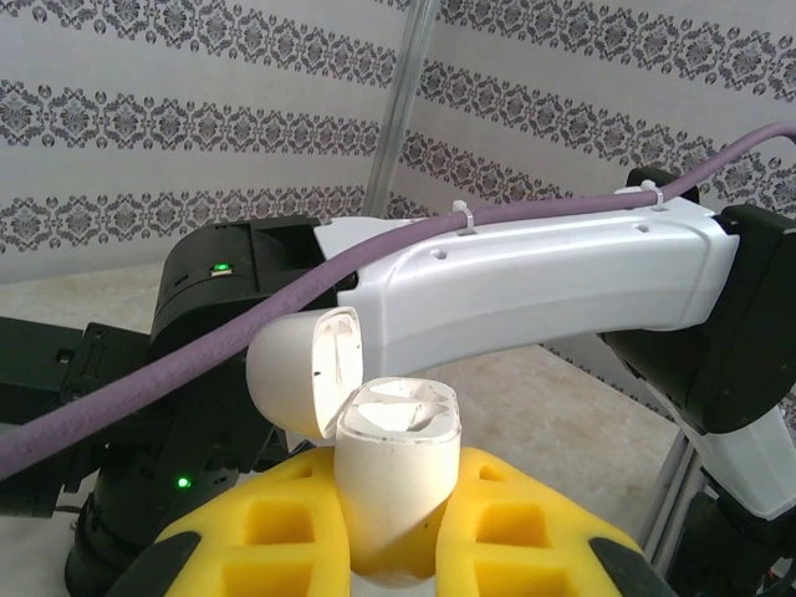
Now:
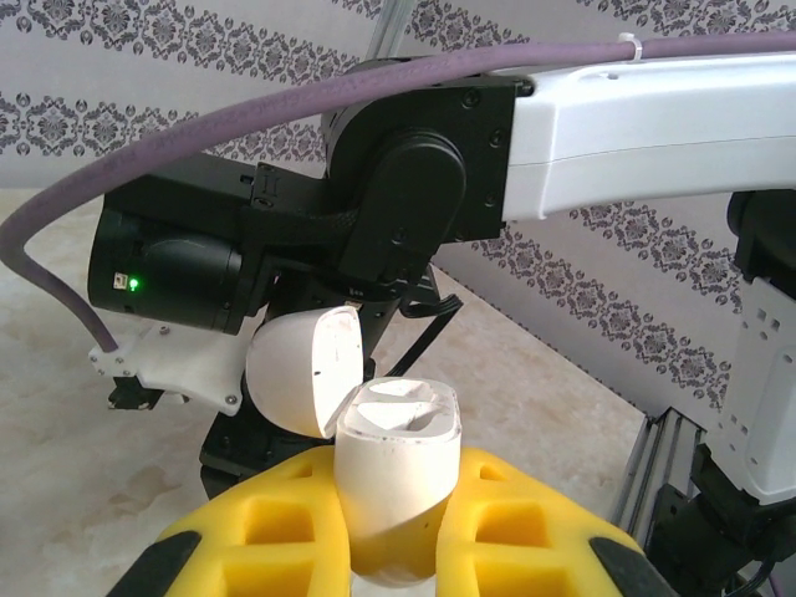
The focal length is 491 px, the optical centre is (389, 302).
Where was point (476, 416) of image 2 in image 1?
[503, 436]
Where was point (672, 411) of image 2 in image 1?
hidden
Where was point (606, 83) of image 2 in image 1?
moved
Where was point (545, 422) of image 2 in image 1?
[572, 438]
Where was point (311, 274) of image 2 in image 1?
hidden
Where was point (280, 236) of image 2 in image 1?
moved
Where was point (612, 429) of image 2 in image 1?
[643, 443]
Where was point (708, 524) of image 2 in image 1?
[729, 524]
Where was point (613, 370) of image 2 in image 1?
[647, 386]
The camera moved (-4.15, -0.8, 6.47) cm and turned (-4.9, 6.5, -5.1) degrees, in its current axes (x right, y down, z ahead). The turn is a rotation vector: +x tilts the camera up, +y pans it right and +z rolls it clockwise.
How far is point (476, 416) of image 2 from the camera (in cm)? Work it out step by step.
Same point in image 1: (503, 436)
Lens distortion: small
With the camera's turn undone = (503, 436) rotated by (4.9, -6.5, 5.1) degrees = (434, 397)
Shift in x = 434 - 476 = -42 px
Pixels from centre = 434 - 389 = 45 px
Depth = (focal length × move right - pixels from centre × move ahead) / shift = (491 × (-4.15) - 45 × 6.47) / (-42) = (-2037.65 - 291.15) / (-42) = -2328.8 / (-42) = 55.4 cm
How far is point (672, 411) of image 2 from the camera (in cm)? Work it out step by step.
Same point in image 1: hidden, so can't triangulate
Depth ≈ 73.9 cm
